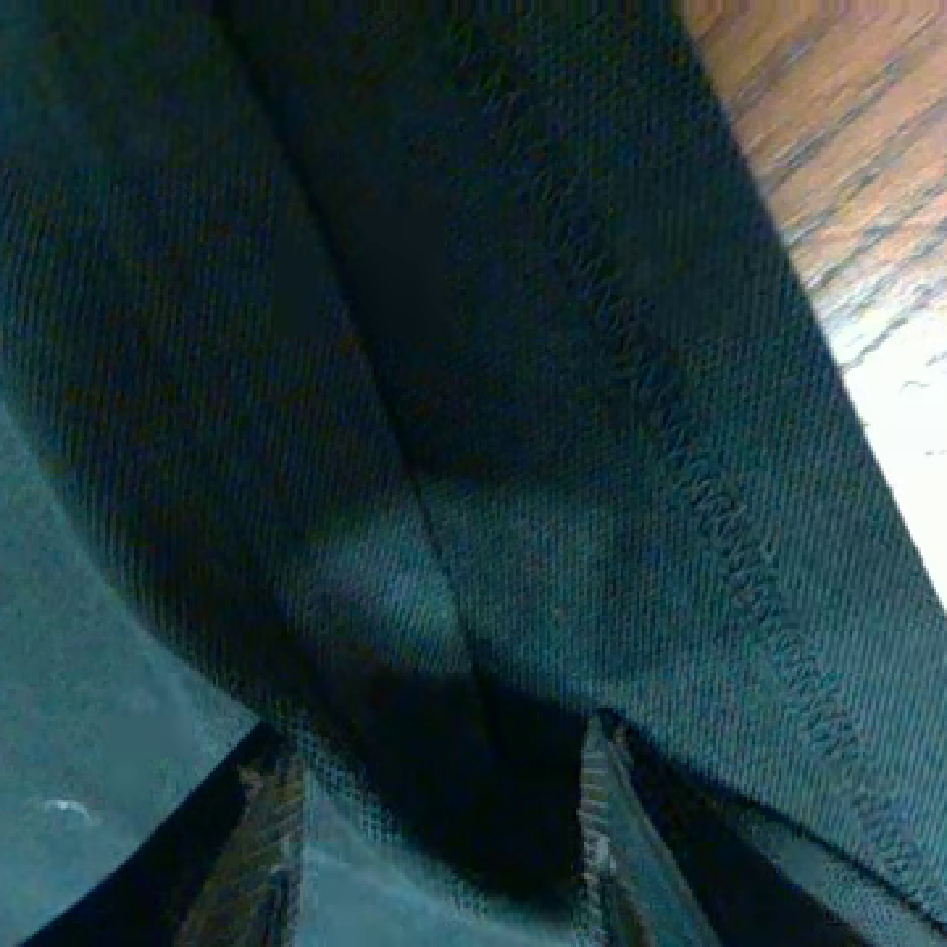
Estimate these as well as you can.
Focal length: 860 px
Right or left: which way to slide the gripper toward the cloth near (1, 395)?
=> left
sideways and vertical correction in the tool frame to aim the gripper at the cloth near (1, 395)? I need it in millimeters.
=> 51 millimeters left, 38 millimeters up
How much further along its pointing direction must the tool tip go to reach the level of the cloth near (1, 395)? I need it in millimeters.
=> ~22 millimeters
